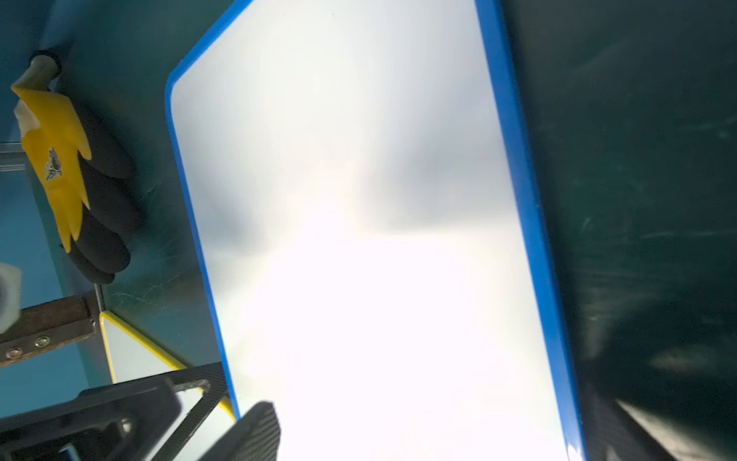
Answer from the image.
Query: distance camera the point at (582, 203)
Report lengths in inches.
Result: 3.4 inches.
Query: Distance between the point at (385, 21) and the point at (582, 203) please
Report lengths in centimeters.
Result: 8.1 centimeters.
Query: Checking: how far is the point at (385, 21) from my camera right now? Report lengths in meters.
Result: 0.115 meters.
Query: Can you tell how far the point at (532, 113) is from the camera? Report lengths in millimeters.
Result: 90 millimeters.
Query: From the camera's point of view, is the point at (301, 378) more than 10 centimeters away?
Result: Yes.
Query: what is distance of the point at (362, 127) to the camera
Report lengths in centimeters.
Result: 12.9 centimeters.
